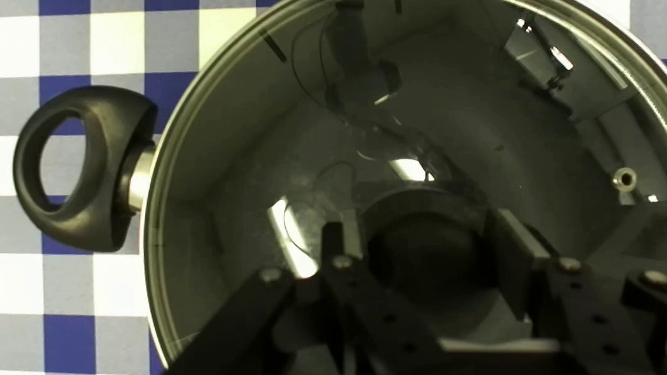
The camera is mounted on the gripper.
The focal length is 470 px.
Q: distance between pixel (134, 147) and the dark knob located at (423, 242)? Answer in a sentence.
The distance is about 15.7 centimetres.
The dark knob located at (423, 242) — depth? Answer in a sentence.
Its depth is about 16.0 centimetres.
How far away does pixel (537, 174) sit from the point where this was shot? Tell me briefly.
20.8 centimetres from the camera.
Not the pixel distance, the real one: how far is pixel (537, 174) from pixel (151, 110)? Answer in a sentence.
I get 19.1 centimetres.
Distance of pixel (134, 147) from the lens? Tell me briefly.
23.6 centimetres or so.
Estimate the distance between the camera and pixel (151, 110). Tell me briefly.
Close to 23.9 centimetres.
